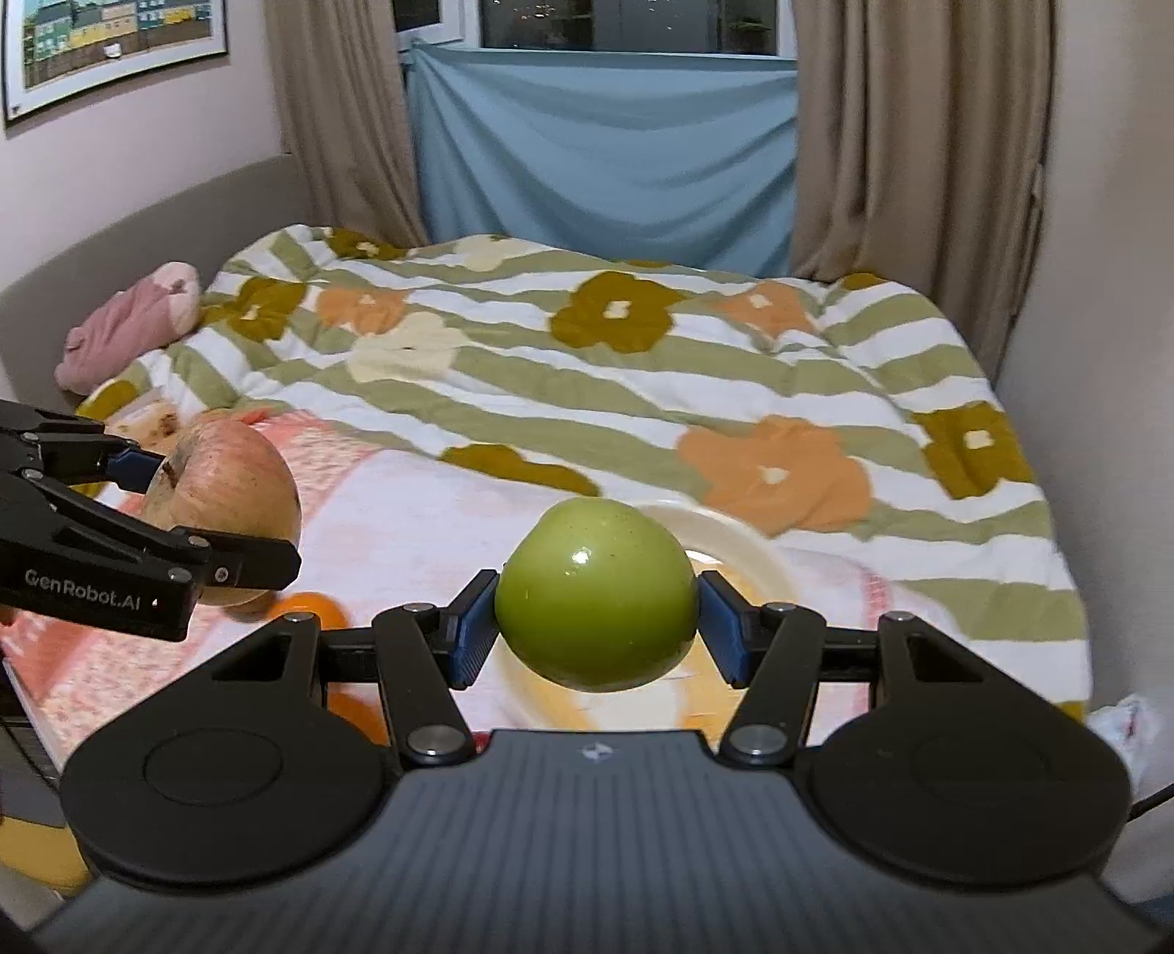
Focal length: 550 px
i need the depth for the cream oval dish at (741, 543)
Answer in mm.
364

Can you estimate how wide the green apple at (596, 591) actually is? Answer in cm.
4.7

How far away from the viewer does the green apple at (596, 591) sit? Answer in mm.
115

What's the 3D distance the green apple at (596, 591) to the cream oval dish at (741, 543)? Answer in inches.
10.6

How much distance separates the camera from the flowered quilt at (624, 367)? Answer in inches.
35.7

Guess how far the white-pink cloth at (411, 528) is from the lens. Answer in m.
0.418

